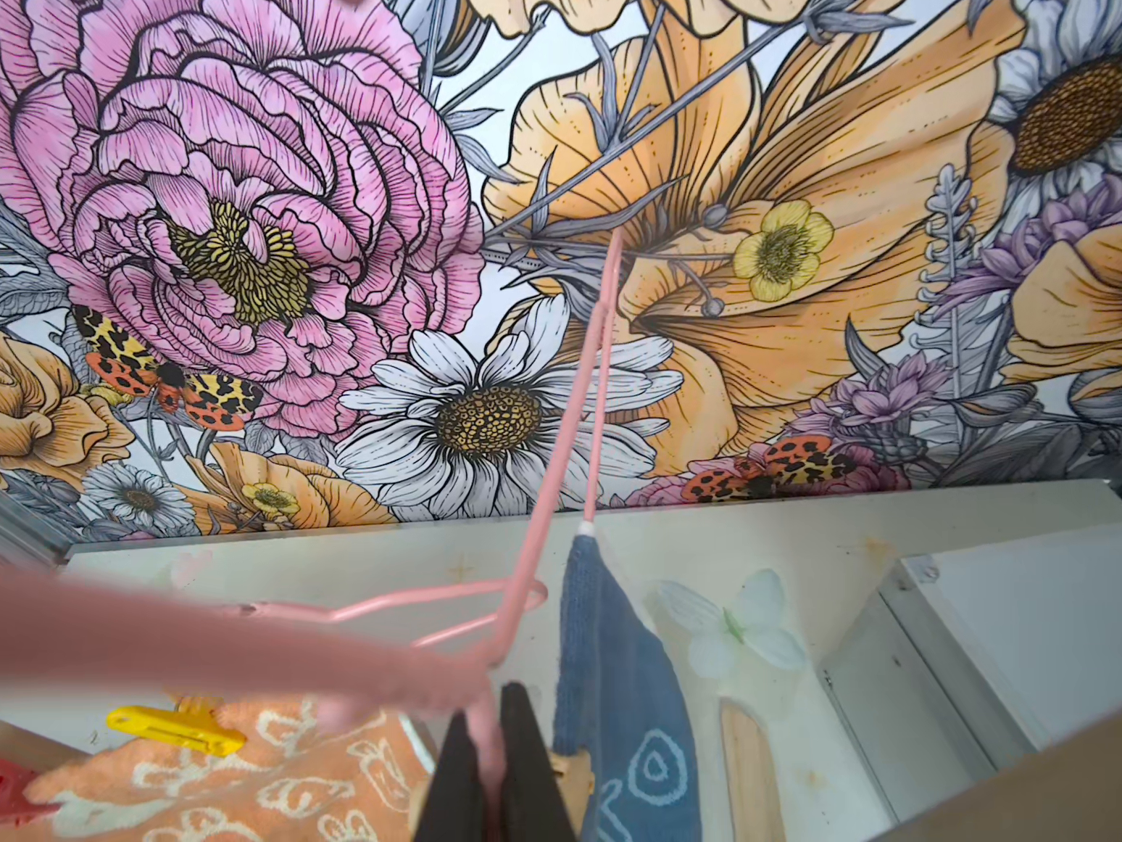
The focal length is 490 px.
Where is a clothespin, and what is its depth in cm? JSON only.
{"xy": [185, 728], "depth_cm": 19.3}
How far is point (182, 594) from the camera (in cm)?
54.3
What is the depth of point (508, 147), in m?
0.292
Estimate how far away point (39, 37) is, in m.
0.269
